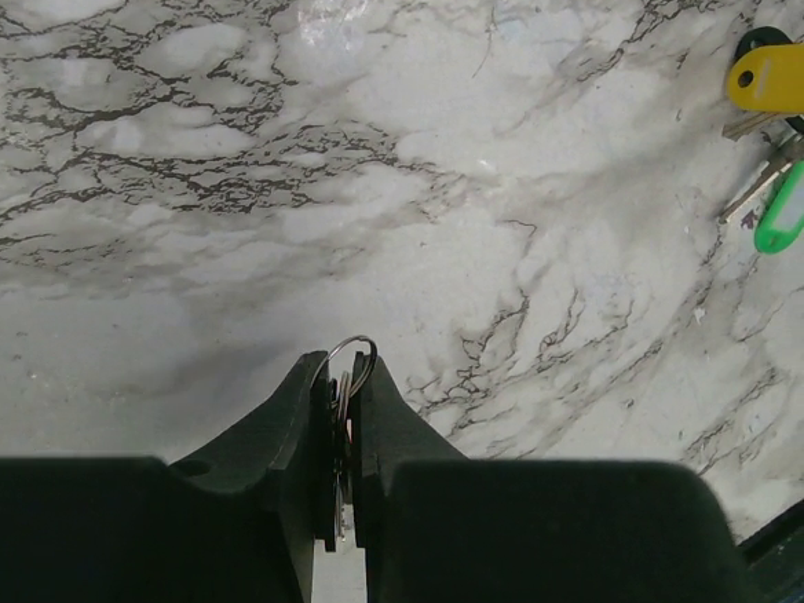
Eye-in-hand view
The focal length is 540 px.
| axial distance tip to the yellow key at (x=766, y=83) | 4.0 inches |
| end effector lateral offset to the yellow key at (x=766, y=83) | 5.9 inches right |
